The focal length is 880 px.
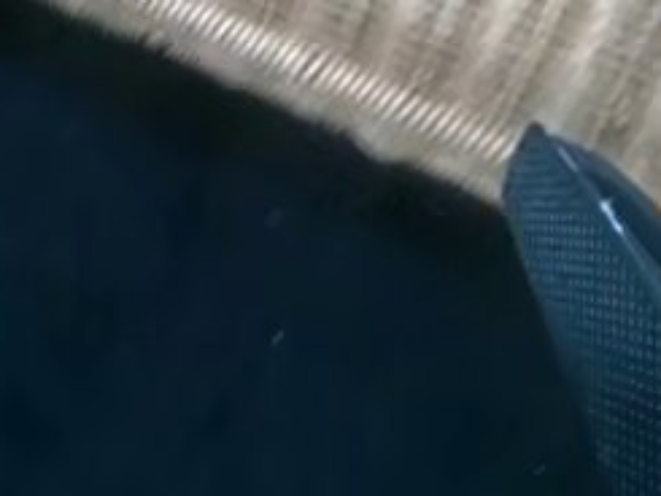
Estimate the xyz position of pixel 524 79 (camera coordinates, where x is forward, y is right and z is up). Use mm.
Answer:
(297, 60, 54)

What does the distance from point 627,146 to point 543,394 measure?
8.1cm

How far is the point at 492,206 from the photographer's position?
29.8cm

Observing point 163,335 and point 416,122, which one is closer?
point 416,122

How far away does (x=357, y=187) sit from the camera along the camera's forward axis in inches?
11.71

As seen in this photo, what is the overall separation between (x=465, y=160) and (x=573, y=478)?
0.110m

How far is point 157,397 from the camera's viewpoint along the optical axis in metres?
0.284

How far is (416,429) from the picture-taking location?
0.292 meters

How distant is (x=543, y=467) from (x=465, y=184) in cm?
9.0

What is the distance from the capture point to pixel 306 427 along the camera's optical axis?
0.944 feet

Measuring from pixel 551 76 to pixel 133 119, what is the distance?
136mm

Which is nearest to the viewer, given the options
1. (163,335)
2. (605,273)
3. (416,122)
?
(605,273)

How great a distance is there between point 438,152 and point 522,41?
5.8 cm

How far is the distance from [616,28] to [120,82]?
0.529 ft

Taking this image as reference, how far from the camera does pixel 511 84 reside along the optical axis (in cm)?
29.7

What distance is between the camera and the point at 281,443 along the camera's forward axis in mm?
286

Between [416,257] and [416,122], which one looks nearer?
[416,122]

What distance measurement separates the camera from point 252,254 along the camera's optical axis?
295 mm

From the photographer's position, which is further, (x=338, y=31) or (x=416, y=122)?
(x=338, y=31)

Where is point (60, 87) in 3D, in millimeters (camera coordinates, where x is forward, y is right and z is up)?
(296, -95, 57)

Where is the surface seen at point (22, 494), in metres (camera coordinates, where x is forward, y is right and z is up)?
(0.279, -0.100, -0.082)

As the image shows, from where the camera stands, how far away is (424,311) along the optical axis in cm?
29.5

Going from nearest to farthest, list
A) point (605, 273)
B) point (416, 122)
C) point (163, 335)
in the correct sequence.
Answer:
point (605, 273), point (416, 122), point (163, 335)
